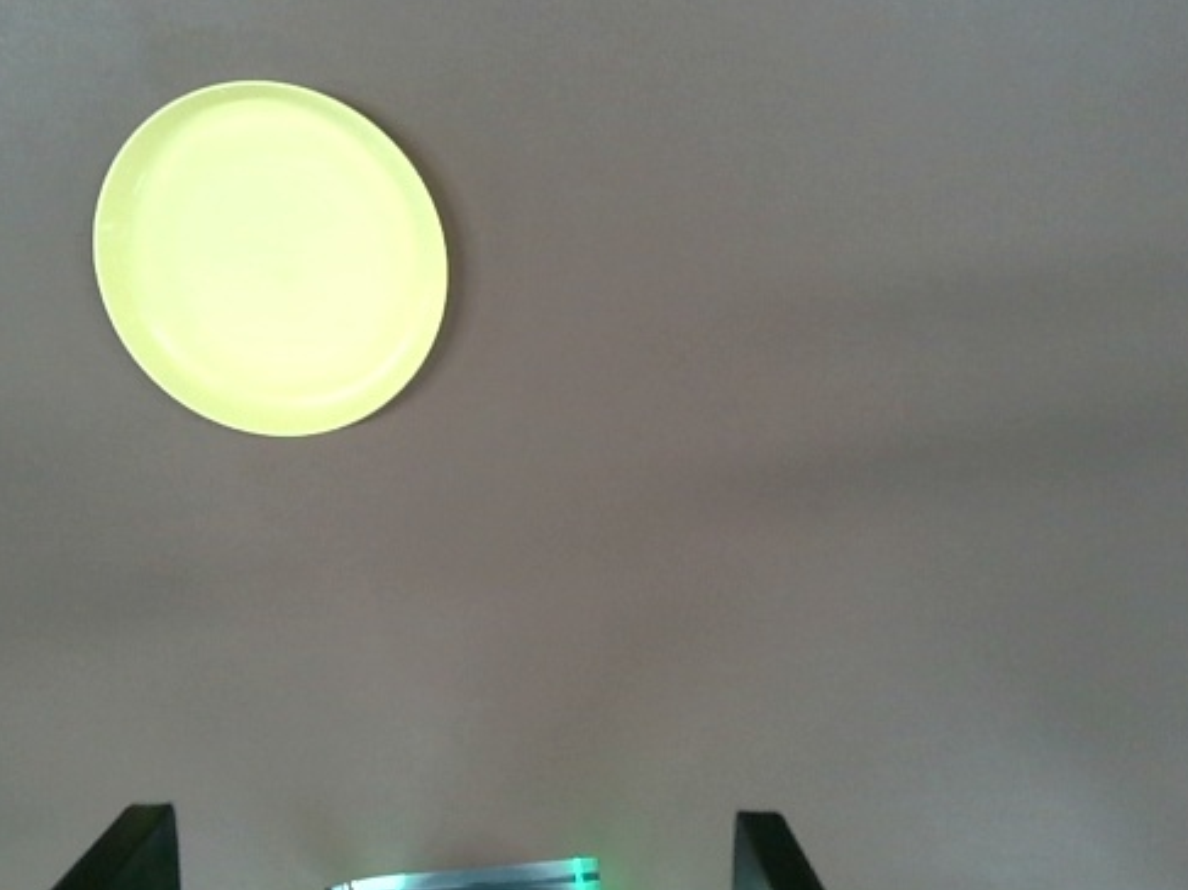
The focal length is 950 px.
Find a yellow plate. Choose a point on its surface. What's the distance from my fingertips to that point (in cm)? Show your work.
Where the fingertips would meet: at (466, 835), depth ~ 16.4 cm
Yellow plate: at (271, 259), depth ~ 50.4 cm
Ahead = object depth - fingertip depth = 50.4 - 16.4 = 34.0 cm
Right of the fingertips ~ -12.6 cm
Down from the fingertips ~ -18.4 cm
Straight-line distance = sqrt(ahead**2 + right**2 + down**2) = sqrt(34.0**2 + (-12.6)**2 + (-18.4)**2) = 40.7 cm
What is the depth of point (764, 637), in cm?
60.8
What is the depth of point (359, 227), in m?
0.50
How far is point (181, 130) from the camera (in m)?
0.47
